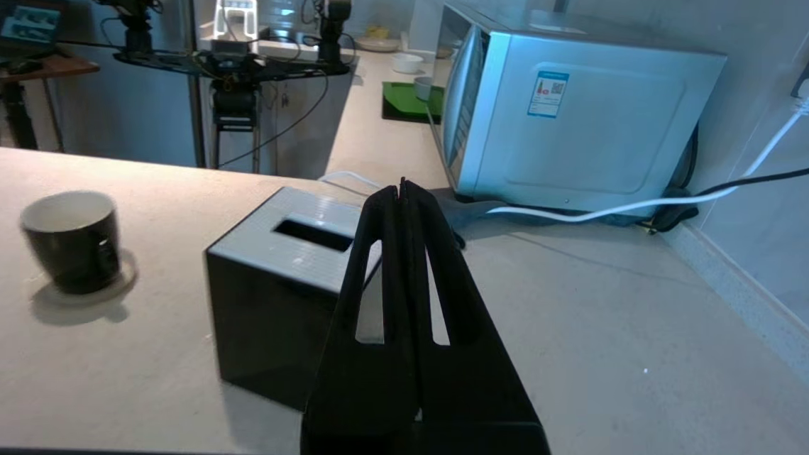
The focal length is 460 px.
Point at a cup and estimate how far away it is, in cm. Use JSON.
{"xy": [74, 240], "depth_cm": 46.7}
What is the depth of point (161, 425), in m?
0.39
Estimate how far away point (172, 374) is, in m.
0.43
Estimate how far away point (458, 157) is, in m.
0.77
